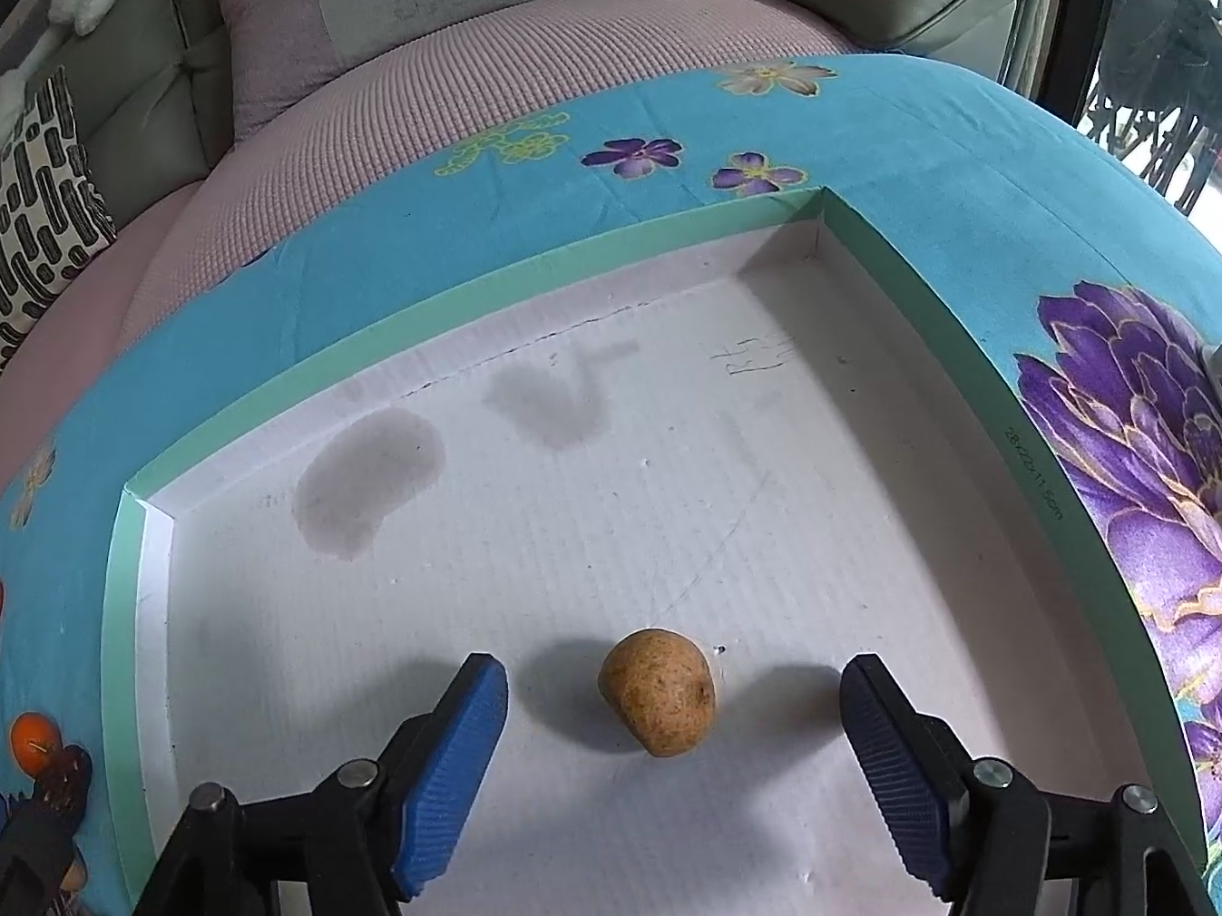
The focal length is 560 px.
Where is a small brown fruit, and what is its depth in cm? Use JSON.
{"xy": [654, 677], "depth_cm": 10.8}
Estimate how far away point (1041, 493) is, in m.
0.119
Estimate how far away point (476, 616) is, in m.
0.141
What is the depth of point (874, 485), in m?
0.146
